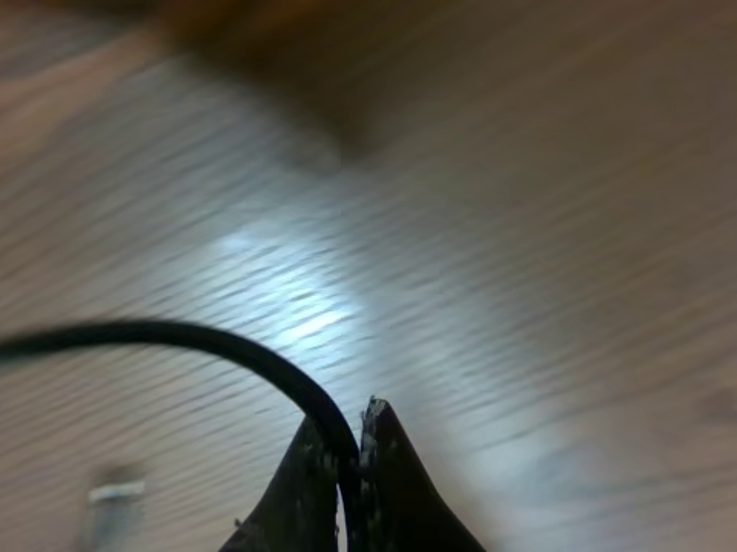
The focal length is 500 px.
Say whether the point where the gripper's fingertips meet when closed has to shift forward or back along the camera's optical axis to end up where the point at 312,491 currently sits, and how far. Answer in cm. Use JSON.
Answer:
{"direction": "back", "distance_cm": 2.9}

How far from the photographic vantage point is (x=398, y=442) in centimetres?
7.9

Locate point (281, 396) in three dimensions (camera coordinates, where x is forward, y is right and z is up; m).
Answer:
(0.168, -0.030, -0.041)

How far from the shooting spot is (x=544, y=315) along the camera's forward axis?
16.6 centimetres

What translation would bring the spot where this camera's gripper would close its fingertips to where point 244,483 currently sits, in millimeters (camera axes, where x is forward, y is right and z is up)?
(93, -41, -45)

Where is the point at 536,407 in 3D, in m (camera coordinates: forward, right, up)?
(0.188, 0.062, -0.048)

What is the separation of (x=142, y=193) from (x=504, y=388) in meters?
0.14

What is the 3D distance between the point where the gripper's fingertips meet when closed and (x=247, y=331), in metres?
0.07

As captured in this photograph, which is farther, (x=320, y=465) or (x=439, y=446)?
(x=439, y=446)

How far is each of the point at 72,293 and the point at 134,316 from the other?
0.059ft

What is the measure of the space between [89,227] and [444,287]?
10.2 centimetres

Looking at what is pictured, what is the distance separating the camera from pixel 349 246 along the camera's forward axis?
142 millimetres

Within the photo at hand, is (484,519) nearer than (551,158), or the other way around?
(551,158)

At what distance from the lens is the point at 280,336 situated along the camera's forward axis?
15.5 cm

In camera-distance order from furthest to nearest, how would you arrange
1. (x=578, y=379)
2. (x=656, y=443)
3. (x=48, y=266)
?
(x=656, y=443) → (x=578, y=379) → (x=48, y=266)

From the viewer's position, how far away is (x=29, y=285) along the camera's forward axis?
13.4cm

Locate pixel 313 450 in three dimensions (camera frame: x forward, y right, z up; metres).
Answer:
(0.075, -0.008, -0.026)

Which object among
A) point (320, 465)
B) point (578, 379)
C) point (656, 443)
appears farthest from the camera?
point (656, 443)

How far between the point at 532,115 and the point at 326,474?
104mm

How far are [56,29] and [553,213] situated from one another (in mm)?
134

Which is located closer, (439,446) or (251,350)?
(251,350)

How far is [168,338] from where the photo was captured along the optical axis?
0.15 m

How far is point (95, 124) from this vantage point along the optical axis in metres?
0.12

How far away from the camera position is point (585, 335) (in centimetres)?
17.3

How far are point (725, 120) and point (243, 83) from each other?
0.422 ft

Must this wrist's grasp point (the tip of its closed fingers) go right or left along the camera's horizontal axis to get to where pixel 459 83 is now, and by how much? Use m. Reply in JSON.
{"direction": "right", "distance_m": 0.029}

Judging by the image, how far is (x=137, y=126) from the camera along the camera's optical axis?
117 mm
